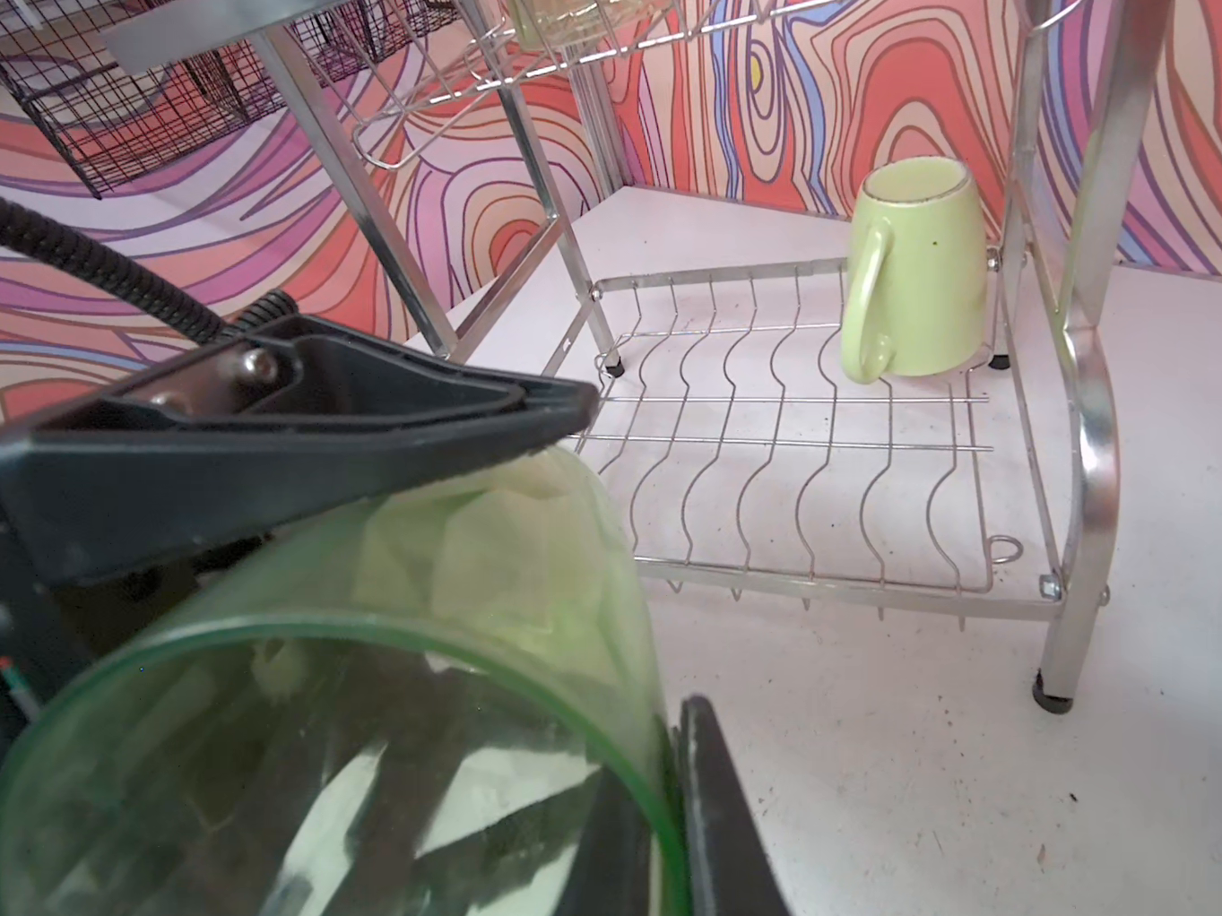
Question: Considering the gripper fingers open to 5 cm, is the mug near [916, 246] narrow enough to fit between them? True or false?
Answer: false

Question: To drag the rack near [916, 437] across to the mug, does it go up or down in the image?
Answer: up

Question: Horizontally speaking, does the mug need to move left or right to be in the middle of the image?
Answer: left

Question: Toward which side of the image, left or right, must the rack near [916, 437] move to be horizontally centred?
Answer: left

